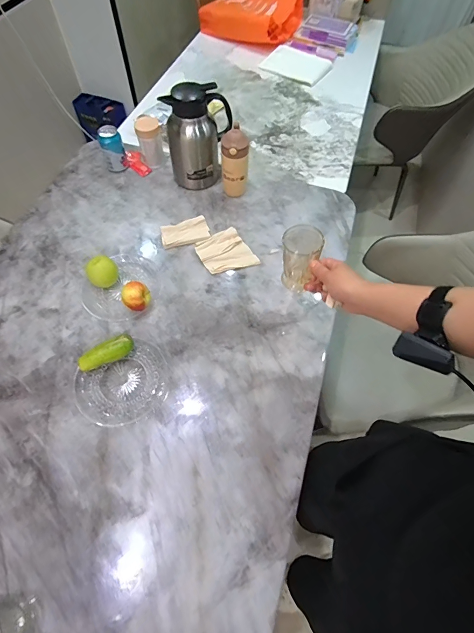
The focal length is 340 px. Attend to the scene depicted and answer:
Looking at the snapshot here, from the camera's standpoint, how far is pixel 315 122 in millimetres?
1263

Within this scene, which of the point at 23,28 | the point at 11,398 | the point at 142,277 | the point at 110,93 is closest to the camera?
the point at 11,398

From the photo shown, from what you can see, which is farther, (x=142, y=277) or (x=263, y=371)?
(x=142, y=277)

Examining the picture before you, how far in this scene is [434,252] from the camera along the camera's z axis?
3.544ft

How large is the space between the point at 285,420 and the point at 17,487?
0.524m

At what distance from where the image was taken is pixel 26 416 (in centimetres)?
70.1

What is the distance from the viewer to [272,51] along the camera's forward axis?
57.48 inches

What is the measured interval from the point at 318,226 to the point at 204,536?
2.668 ft

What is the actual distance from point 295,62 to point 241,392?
4.723ft

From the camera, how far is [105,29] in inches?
70.93

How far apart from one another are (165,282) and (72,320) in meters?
0.238

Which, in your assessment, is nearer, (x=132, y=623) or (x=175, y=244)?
(x=132, y=623)

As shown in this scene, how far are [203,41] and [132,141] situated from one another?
77.9 centimetres

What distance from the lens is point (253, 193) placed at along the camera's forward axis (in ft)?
3.389

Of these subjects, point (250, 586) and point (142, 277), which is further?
point (142, 277)

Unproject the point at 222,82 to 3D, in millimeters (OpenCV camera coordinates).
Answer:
(-62, -976, 1420)

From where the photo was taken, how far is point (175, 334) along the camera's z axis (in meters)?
0.798

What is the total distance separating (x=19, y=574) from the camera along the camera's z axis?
1.870 ft

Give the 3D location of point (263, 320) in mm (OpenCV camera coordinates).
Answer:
(64, 8, 818)

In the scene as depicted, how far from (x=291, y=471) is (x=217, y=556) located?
192mm

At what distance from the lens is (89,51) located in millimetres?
1909

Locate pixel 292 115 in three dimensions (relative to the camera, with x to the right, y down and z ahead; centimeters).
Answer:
(20.9, -75.1, 127.4)

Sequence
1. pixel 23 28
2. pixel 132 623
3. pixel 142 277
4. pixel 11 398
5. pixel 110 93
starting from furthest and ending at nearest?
pixel 110 93 > pixel 23 28 > pixel 142 277 > pixel 11 398 > pixel 132 623
